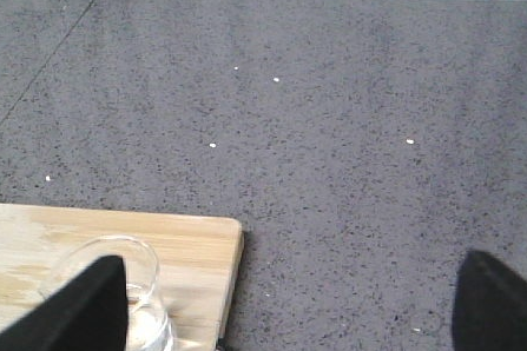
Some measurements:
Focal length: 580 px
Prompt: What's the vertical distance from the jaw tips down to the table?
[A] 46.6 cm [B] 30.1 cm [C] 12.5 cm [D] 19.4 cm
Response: D

